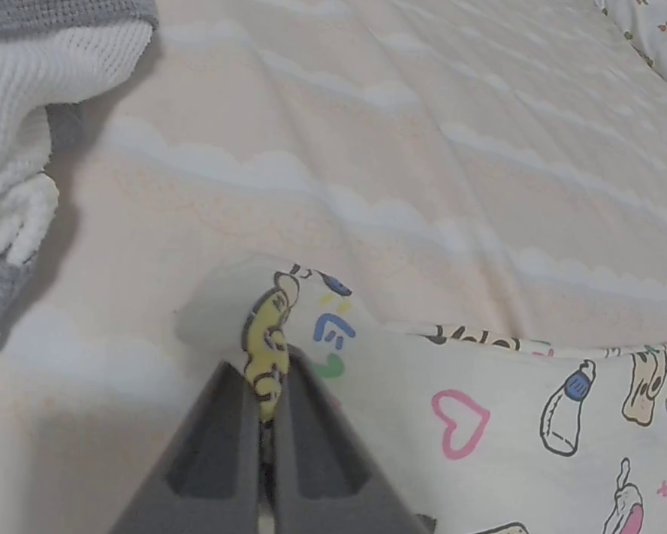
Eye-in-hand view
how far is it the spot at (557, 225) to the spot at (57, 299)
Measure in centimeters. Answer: about 22.9 cm
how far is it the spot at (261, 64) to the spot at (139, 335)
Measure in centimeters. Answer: about 13.5 cm
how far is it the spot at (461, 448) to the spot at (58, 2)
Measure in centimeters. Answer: about 17.9 cm
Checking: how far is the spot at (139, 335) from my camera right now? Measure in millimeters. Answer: about 102 mm
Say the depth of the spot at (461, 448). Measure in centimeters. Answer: about 11.5 cm
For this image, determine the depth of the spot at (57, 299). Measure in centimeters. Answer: about 9.5 cm
